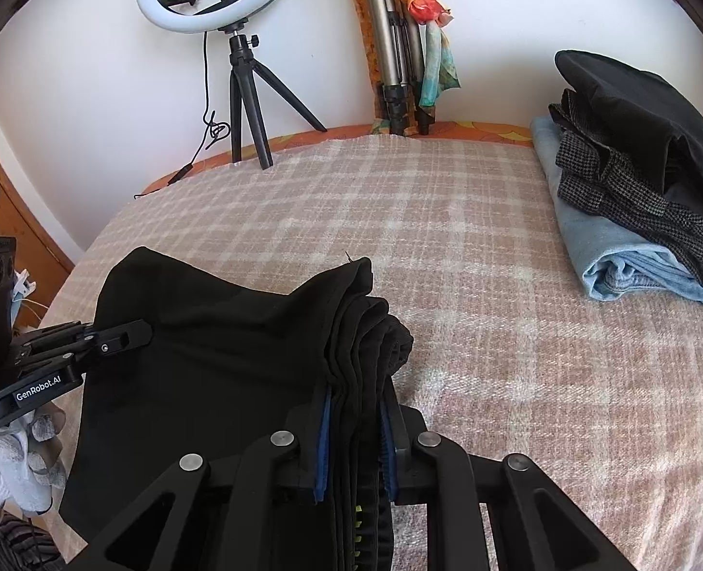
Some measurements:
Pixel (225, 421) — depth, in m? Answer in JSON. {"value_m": 0.136}
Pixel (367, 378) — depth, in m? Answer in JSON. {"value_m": 0.107}
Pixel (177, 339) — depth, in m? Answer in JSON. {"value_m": 0.171}
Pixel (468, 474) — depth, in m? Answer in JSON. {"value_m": 0.058}
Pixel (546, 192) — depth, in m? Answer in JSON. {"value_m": 0.212}
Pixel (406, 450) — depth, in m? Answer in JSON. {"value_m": 0.072}
